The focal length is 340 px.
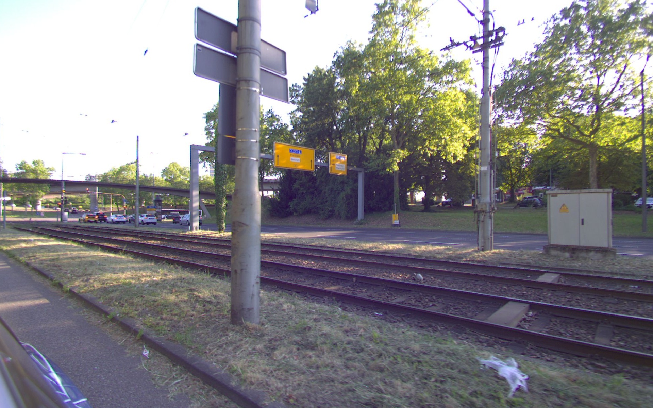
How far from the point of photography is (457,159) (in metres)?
37.4

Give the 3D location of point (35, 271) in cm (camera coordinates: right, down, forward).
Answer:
(-693, 162, 822)

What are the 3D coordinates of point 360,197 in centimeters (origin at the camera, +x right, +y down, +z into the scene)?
(414, -60, 3580)

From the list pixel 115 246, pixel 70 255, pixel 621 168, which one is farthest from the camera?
pixel 621 168

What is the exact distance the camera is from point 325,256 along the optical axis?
1170 cm

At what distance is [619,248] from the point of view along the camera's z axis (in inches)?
336

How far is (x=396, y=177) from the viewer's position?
35.7 m

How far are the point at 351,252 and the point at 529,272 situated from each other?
18.7 feet

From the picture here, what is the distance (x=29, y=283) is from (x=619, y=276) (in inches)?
500

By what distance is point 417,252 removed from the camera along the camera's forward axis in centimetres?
1119

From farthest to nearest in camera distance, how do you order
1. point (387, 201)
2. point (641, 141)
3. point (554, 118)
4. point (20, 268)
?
point (387, 201) > point (554, 118) > point (641, 141) > point (20, 268)

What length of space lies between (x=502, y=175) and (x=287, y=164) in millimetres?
47285

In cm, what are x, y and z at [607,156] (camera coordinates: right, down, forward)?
(2704, -421, 3207)

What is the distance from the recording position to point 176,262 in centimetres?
971

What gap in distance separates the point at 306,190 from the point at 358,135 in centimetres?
1126

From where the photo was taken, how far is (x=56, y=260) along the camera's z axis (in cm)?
927

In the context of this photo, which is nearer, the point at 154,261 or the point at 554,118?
the point at 154,261

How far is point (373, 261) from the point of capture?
1055 cm

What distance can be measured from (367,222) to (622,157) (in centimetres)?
2374

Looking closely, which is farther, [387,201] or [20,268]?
[387,201]

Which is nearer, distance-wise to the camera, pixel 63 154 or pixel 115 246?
pixel 115 246

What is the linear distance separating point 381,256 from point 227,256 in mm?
4923

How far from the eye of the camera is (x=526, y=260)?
29.7 ft
